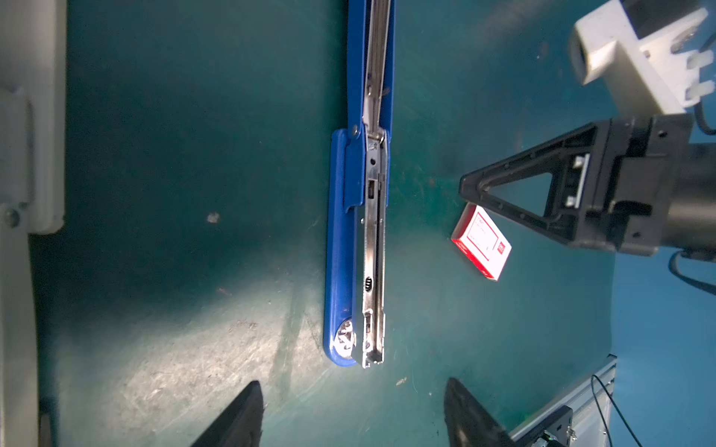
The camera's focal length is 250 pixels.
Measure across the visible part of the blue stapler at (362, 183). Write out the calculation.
True span: about 3.7 cm
Edges: (330, 182), (387, 184)
Span in pixels = sqrt((387 - 330)^2 + (184 - 182)^2) = 57 px
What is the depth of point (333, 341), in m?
0.170
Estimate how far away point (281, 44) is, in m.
0.143
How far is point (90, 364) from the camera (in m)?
0.117
